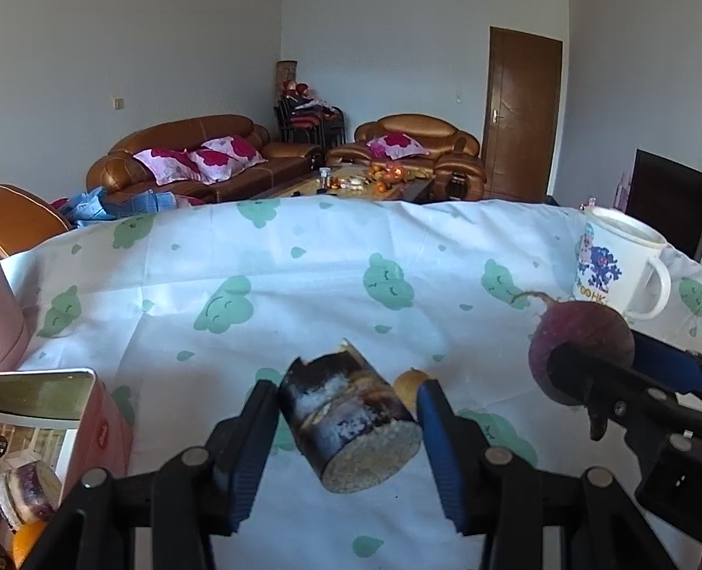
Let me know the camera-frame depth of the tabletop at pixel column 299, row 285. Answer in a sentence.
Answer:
It's roughly 0.31 m from the lens.
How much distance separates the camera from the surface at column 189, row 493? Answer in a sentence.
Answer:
I'd estimate 0.06 m.
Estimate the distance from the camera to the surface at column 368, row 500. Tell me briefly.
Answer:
Approximately 0.15 m.
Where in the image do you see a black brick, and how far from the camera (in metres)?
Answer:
I don't see the black brick anywhere in the frame.
